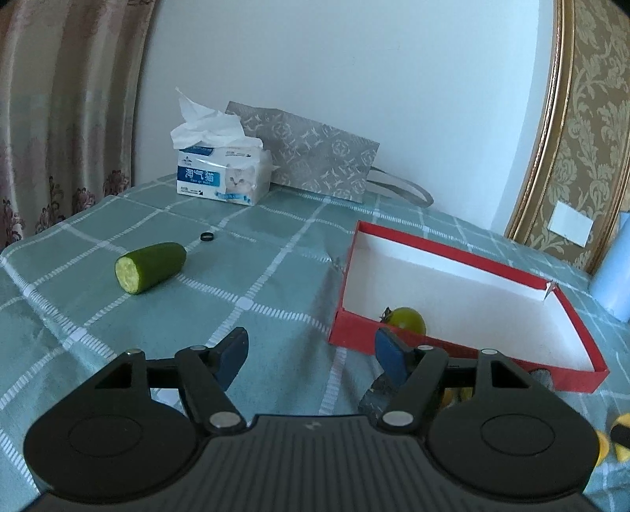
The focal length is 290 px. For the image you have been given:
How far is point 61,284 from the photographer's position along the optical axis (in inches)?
7.68

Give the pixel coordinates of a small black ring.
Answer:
(206,236)

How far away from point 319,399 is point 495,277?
0.315 metres

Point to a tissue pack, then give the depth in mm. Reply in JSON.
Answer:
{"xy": [225, 173], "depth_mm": 400}

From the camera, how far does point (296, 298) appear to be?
263 millimetres

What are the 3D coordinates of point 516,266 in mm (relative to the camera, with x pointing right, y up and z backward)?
(383, -8, -460)

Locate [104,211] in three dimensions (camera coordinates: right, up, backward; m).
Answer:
(-0.286, 0.069, -0.327)

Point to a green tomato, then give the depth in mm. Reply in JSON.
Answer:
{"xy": [406, 321], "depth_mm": 209}

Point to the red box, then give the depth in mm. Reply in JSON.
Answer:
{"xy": [354, 331], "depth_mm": 209}

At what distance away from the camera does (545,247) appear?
0.667 meters

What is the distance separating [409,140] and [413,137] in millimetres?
14

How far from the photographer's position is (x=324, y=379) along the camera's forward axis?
19.0cm

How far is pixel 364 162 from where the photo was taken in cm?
50.8

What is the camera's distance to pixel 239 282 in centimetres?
26.6

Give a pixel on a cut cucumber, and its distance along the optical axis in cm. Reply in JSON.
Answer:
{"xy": [149, 267], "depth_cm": 21.7}

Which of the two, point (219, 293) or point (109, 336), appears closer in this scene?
point (109, 336)

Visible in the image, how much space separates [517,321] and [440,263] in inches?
5.14

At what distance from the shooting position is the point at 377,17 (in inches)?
23.45

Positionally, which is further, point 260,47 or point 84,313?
point 260,47

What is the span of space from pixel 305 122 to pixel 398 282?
0.340 m

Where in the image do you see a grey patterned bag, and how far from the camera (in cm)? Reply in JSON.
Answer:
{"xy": [315, 158], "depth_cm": 51.2}

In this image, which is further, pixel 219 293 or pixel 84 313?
pixel 219 293

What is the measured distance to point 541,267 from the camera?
49.8 cm
